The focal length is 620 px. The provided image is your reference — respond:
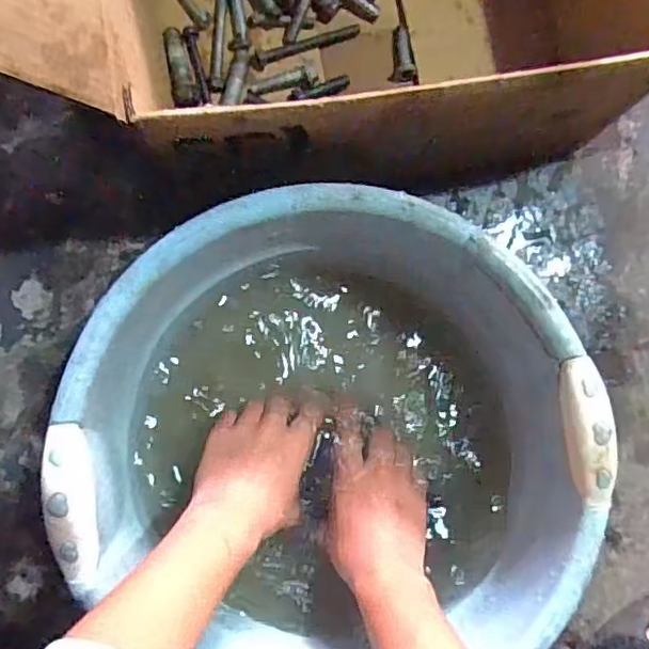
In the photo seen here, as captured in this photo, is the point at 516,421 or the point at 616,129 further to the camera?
the point at 616,129

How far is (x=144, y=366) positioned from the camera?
1.605 ft

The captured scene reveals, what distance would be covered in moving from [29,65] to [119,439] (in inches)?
10.53

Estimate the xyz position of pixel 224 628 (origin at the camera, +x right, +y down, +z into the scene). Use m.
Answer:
(-0.080, 0.244, 0.498)

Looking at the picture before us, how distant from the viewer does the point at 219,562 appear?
40.2cm

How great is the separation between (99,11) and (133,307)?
0.631ft

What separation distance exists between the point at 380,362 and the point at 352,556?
0.538 feet

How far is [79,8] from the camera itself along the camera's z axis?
377 mm

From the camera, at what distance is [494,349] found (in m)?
0.535

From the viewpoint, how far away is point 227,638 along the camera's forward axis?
48.8 centimetres

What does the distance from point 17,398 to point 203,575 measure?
303 mm

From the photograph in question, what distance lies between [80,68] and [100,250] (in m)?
0.252

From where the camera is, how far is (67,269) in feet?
1.950

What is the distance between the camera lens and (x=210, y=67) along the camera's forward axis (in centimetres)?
59.7

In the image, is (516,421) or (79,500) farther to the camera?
(516,421)

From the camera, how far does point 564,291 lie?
614mm

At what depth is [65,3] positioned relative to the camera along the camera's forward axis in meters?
0.368

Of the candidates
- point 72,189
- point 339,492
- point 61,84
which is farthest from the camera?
point 72,189

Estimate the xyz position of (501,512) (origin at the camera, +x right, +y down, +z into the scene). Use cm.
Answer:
(14.6, 15.6, 51.3)

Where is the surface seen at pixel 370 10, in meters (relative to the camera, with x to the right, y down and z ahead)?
(0.046, -0.314, 0.618)

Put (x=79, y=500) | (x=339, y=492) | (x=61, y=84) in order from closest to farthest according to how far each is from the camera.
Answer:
(x=61, y=84), (x=79, y=500), (x=339, y=492)

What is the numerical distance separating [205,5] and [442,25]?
0.766 ft

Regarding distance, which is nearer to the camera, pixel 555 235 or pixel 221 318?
pixel 221 318
